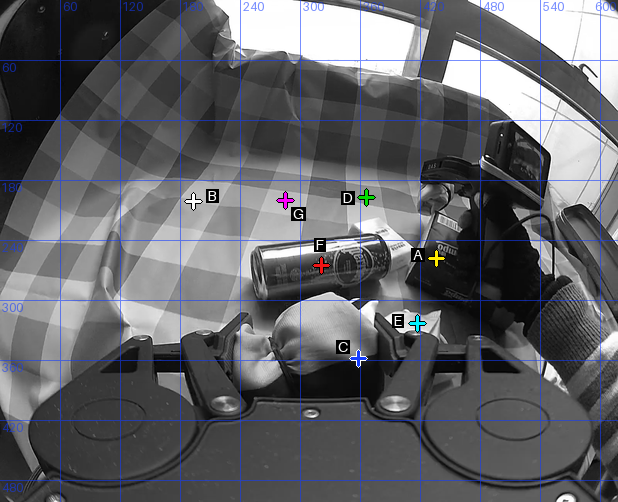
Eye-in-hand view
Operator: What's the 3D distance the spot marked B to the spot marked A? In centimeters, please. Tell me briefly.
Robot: Estimated: 34.1 centimetres.
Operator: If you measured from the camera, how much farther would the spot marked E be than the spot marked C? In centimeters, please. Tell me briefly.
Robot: by 13.3 centimetres
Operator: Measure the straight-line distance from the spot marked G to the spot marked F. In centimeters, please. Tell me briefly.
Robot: About 18.8 centimetres, straight-line.
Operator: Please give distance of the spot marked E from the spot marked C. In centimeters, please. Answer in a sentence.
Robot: It's about 15.5 centimetres.
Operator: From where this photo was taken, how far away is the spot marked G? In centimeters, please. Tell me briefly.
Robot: About 43.3 centimetres.
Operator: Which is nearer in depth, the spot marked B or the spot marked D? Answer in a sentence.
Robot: The spot marked B is in front.
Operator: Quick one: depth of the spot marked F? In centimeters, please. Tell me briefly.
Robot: 27.6 centimetres.
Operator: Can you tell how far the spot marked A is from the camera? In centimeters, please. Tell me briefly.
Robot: Roughly 30.5 centimetres.
